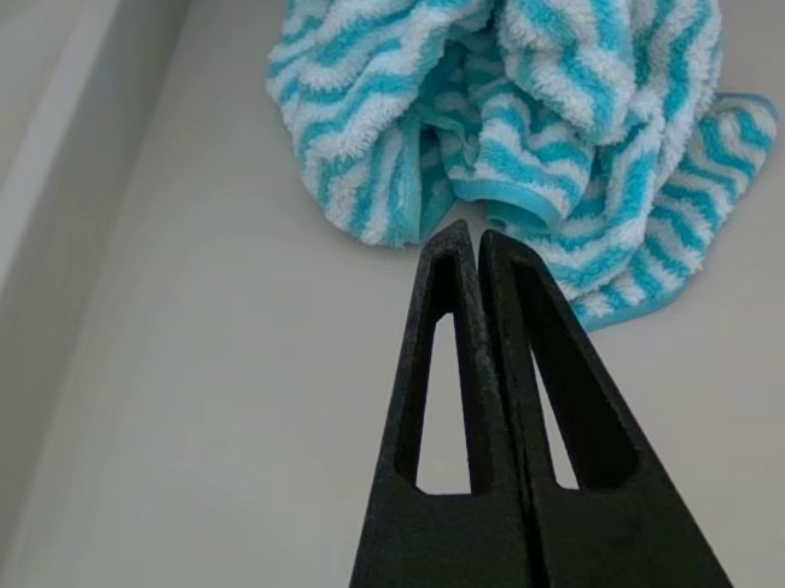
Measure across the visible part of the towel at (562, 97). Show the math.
Physical size ≈ 22.7 cm
Edge pixels: (283, 27), (767, 150)
Size in the image = √((767 - 283)² + (150 - 27)²) = 499 px
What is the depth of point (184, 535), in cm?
27.5
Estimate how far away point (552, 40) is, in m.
0.27
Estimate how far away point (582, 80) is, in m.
0.27
